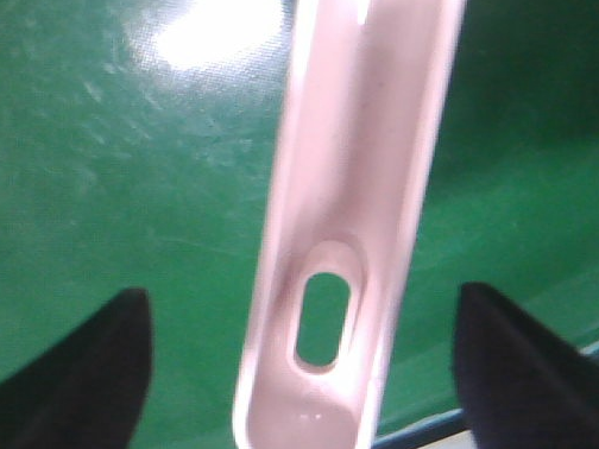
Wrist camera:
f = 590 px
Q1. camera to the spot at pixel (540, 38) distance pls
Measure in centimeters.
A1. 16.6

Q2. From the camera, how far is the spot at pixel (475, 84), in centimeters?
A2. 17.7

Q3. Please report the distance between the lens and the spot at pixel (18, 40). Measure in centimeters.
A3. 19.8

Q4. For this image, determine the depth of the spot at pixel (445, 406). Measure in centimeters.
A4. 24.8

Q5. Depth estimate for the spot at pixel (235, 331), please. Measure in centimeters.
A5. 24.8

